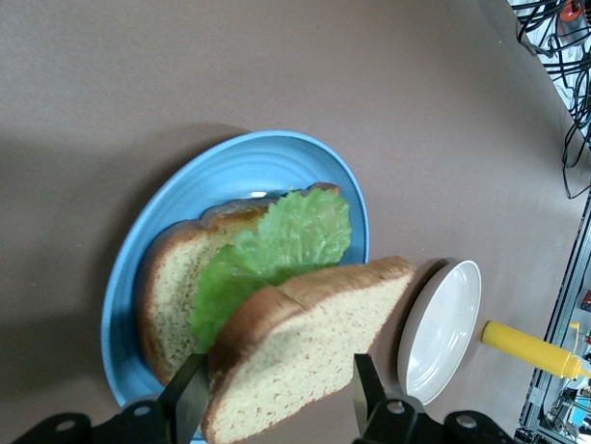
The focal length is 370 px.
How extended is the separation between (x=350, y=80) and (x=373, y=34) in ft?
0.14

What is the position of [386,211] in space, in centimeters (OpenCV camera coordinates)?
(8.7, -1.0, 35.7)

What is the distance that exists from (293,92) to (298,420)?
0.912 ft

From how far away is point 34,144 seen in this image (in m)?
0.16

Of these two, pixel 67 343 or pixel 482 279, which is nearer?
pixel 67 343

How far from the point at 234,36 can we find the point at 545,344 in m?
0.71

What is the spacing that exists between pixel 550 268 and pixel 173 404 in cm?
120.2

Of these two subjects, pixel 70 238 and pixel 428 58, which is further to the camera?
pixel 428 58

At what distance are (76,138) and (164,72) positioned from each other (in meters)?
0.05

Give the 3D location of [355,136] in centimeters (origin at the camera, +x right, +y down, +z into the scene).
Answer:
(4.8, -6.8, 29.9)

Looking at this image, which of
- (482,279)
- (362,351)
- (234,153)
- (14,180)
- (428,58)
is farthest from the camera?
(482,279)

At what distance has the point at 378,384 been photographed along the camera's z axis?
128 mm

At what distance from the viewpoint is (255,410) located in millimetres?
187

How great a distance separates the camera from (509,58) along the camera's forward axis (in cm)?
48.4

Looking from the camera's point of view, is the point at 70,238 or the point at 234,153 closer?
the point at 70,238

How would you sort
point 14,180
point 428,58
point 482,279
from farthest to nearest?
point 482,279 → point 428,58 → point 14,180

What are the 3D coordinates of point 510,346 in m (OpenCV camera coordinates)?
(0.387, 0.225, 0.654)

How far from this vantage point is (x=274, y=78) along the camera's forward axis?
0.766 ft

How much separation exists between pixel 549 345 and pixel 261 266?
0.66 meters

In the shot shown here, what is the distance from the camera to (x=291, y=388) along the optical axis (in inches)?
7.89

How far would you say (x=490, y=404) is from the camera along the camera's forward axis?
0.88 metres

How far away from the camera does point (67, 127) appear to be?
0.16m

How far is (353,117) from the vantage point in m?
0.29
